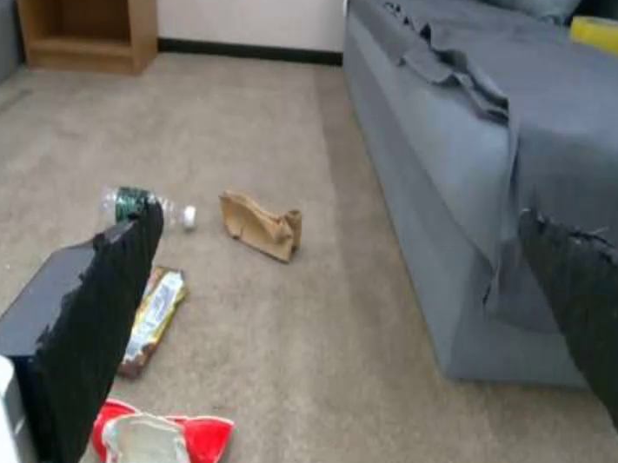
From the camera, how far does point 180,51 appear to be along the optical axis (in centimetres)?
184.1

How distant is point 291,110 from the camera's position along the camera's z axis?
143.4 centimetres

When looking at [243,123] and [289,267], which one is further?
[243,123]

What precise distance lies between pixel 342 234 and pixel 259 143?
42.4 centimetres

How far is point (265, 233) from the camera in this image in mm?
825

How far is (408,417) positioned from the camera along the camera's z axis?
0.592 metres

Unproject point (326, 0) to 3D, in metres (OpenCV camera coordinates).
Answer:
(0.074, -0.751, 1.811)

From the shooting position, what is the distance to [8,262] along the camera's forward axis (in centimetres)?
73.5

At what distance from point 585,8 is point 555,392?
38.16 inches

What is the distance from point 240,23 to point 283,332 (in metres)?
1.412

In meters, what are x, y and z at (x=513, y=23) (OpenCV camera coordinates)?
(0.484, -0.371, 0.997)

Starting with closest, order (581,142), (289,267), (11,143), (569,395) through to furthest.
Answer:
(581,142), (569,395), (289,267), (11,143)

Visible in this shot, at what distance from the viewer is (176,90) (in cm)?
149.0

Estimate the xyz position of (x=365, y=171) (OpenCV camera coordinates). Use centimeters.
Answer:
(15.2, -12.2, 114.4)

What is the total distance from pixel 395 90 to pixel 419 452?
50.5 centimetres

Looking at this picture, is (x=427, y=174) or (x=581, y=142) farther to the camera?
(x=427, y=174)

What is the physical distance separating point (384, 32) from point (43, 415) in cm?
98.0

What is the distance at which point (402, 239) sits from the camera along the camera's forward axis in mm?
833

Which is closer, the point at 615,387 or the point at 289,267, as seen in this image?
the point at 615,387

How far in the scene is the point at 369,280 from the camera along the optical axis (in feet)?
2.638

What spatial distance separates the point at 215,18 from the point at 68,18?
61.6 centimetres

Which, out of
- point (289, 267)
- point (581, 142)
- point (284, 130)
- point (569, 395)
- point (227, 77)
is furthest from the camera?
point (227, 77)

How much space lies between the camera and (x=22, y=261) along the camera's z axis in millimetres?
742
